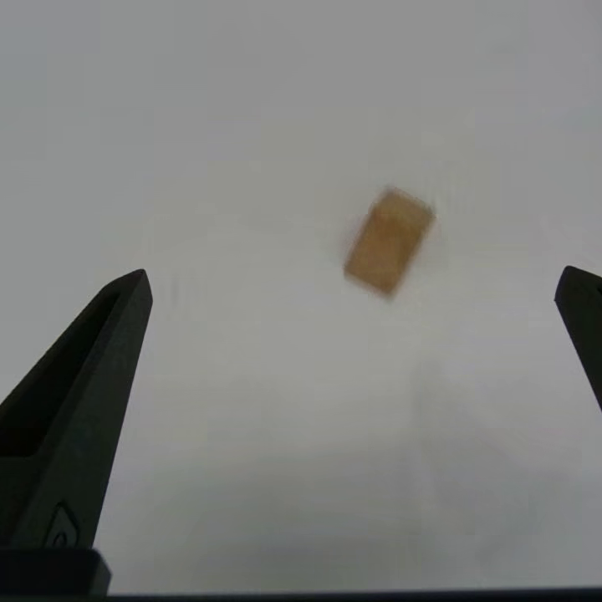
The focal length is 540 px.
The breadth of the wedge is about 2.6 cm.
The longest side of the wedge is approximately 4.7 cm.
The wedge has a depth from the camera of 22.9 cm.
